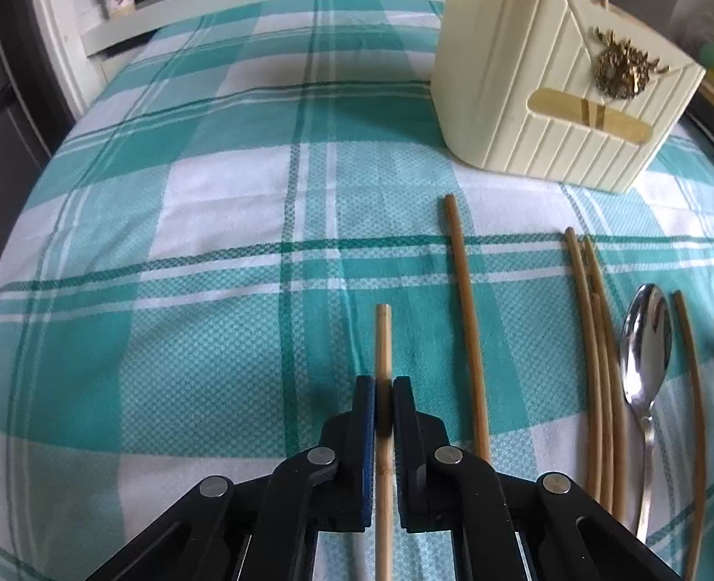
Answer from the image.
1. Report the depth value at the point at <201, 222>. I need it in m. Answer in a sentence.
The point at <201, 222> has a depth from the camera of 0.176 m.
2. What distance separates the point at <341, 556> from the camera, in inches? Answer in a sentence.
Seen from the camera, the point at <341, 556> lies at a depth of 4.0 in.
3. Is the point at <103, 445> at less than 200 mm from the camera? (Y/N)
Y
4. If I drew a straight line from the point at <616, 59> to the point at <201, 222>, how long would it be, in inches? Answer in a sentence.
Measured point to point, the point at <616, 59> and the point at <201, 222> are 9.5 in apart.
